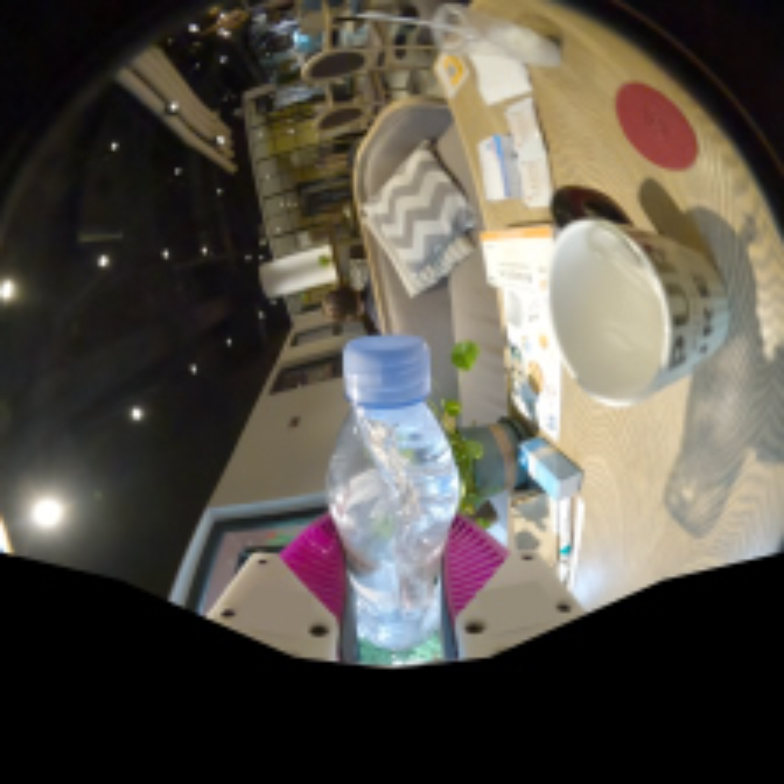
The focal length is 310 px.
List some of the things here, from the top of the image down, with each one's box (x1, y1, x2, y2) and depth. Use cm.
- gray sofa: [354, 98, 508, 424]; 123.4 cm
- gray chevron pillow: [360, 144, 476, 298]; 97.9 cm
- black round object: [550, 186, 630, 228]; 13.2 cm
- green potted plant: [430, 343, 528, 528]; 47.1 cm
- small blue box: [518, 438, 584, 500]; 38.8 cm

